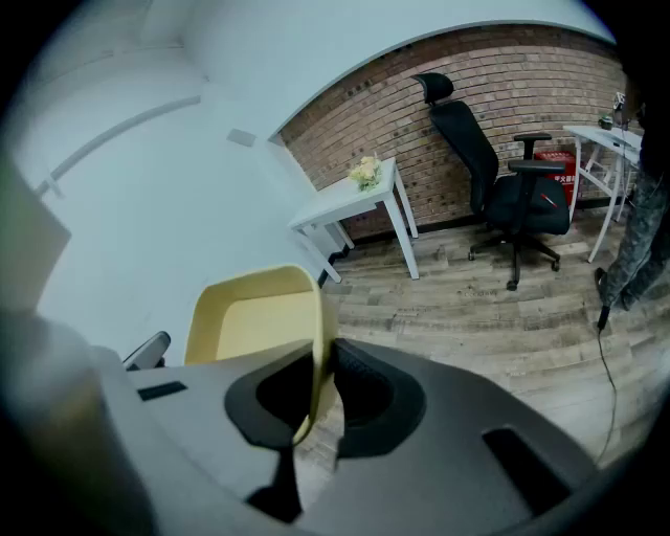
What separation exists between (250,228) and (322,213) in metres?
0.609

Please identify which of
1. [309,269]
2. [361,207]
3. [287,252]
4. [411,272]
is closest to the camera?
[361,207]

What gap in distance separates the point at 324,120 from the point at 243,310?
1438 millimetres

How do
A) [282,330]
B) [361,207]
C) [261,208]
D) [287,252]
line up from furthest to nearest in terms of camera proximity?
1. [287,252]
2. [261,208]
3. [361,207]
4. [282,330]

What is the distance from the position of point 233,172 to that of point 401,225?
1.298 metres

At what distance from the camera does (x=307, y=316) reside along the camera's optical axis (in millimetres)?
137

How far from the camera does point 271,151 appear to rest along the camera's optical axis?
1.138m

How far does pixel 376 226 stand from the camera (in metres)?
1.579

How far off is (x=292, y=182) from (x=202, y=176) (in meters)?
0.727

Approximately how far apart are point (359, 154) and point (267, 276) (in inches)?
53.23

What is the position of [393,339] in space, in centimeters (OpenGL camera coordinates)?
(37.4, -48.1, -93.0)

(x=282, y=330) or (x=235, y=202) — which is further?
(x=235, y=202)

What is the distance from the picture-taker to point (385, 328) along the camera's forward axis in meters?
1.012

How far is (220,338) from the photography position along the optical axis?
6.19 inches

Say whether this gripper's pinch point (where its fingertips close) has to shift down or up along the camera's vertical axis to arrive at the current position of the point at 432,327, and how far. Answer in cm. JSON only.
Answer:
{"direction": "down", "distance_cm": 32.8}

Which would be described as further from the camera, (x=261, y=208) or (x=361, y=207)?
(x=261, y=208)

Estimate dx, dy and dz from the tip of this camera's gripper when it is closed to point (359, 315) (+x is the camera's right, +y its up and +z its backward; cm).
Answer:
(20.0, -34.5, -109.4)

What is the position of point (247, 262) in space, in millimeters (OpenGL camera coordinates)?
(-650, 19, -1095)

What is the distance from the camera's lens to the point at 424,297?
1.002 metres

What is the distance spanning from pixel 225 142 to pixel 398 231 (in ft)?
4.951

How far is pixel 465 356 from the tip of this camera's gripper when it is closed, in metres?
0.979

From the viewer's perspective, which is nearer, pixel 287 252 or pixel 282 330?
pixel 282 330

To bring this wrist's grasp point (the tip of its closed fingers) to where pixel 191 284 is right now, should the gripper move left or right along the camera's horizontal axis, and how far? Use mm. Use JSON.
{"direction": "left", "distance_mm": 887}

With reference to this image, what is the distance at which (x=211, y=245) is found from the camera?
0.905 m

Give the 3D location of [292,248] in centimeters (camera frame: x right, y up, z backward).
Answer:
(-39.0, 15.0, -143.2)

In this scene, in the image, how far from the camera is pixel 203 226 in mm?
863

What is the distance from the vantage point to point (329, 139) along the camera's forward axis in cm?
109.6
